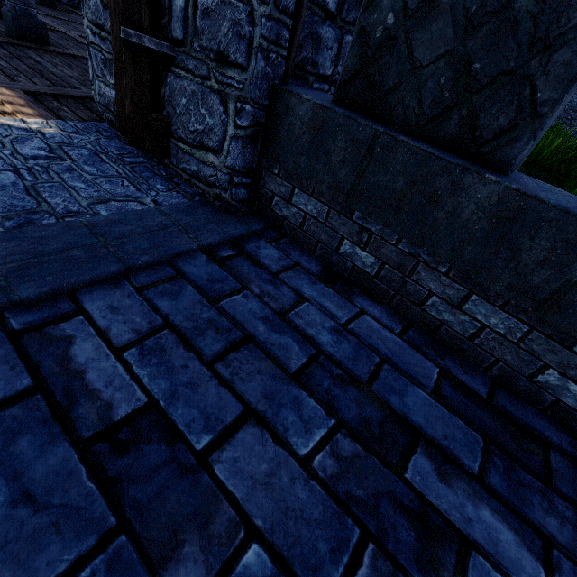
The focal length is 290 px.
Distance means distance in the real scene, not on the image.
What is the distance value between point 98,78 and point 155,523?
13.2 ft

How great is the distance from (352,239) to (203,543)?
1928 mm

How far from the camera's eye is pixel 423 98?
1.86 meters

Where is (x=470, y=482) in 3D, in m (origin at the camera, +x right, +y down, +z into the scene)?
(0.85, 0.91, 1.35)

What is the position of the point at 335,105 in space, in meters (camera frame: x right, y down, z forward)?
(0.35, -1.35, 2.13)

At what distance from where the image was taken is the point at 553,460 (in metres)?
1.58

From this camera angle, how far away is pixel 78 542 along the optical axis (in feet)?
2.79

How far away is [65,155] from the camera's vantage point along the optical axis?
255cm

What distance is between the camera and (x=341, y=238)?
2287 millimetres

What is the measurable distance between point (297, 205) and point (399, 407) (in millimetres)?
1689

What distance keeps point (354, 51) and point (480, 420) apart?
2.51 metres

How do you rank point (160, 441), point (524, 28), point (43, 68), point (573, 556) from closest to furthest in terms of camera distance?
point (160, 441)
point (573, 556)
point (524, 28)
point (43, 68)

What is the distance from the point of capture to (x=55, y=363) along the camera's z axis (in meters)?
1.24

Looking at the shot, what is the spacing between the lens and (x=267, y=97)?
7.30ft

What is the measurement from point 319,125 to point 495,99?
105 cm

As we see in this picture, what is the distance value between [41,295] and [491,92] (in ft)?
8.74

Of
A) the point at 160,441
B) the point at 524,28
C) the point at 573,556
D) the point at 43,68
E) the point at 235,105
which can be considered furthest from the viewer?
the point at 43,68

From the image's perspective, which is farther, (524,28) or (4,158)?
(4,158)

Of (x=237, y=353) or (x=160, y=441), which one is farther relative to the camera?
(x=237, y=353)

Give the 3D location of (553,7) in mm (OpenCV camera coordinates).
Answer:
(1293, -1373, 1410)

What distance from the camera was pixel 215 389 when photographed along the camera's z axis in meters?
1.34

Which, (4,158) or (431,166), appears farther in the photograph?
(4,158)

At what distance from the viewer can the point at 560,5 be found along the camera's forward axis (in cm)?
139
